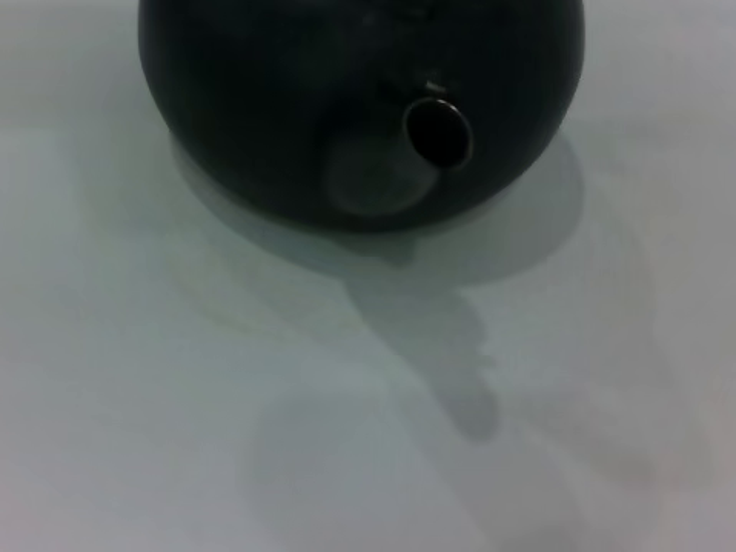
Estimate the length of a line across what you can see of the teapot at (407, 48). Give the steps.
Real size ≈ 12.7 cm
Edge pixels: (139, 48), (583, 48)
Apparent size = 583 - 139 = 444 px
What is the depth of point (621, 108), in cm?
35.9
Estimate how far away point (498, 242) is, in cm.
29.8
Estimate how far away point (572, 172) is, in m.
0.328
